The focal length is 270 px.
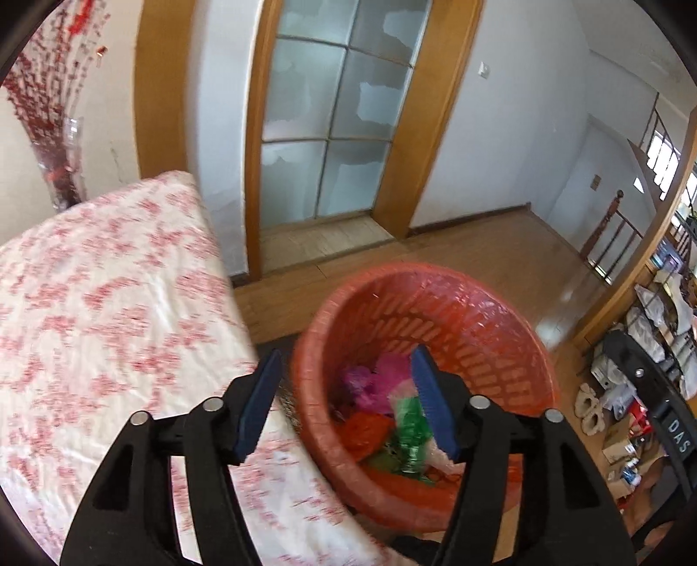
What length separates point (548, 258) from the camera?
221.3 centimetres

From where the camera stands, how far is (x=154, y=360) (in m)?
0.158

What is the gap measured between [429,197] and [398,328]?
1465 mm

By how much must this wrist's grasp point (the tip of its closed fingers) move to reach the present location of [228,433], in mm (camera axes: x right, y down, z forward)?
(-34, 9, -68)

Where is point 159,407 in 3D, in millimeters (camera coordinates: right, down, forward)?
(-129, 85, 136)

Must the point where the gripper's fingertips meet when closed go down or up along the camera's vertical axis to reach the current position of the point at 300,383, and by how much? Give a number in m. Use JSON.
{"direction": "down", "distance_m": 0.040}

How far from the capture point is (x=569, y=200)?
10.413 ft

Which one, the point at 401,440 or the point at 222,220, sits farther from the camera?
the point at 222,220

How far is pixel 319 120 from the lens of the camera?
45.16 inches

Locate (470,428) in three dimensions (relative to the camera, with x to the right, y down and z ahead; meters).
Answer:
(0.037, 0.043, 0.066)

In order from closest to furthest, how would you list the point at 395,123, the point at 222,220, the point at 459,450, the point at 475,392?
the point at 459,450 < the point at 475,392 < the point at 222,220 < the point at 395,123

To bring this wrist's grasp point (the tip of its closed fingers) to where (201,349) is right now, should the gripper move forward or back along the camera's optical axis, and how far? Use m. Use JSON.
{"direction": "forward", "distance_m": 0.047}

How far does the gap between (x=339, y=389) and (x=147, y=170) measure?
32.21 inches

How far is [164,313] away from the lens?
0.189 metres

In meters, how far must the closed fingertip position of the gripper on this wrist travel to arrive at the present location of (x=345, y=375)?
0.220

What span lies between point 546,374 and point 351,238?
4.807ft

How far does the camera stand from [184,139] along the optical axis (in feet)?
2.025

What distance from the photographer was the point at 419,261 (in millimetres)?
1615

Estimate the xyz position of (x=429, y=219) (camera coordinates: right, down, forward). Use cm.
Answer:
(58.0, -45.1, 180.2)

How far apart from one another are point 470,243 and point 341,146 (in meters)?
1.247

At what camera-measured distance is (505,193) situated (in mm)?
2289

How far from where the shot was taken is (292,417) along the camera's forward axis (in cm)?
17.7

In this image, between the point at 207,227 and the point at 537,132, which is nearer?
the point at 207,227

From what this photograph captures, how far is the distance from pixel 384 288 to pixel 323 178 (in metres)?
1.291

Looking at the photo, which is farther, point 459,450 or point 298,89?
point 298,89

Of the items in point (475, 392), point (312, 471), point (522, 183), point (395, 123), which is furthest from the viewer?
point (522, 183)

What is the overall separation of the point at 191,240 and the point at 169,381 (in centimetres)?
16.5
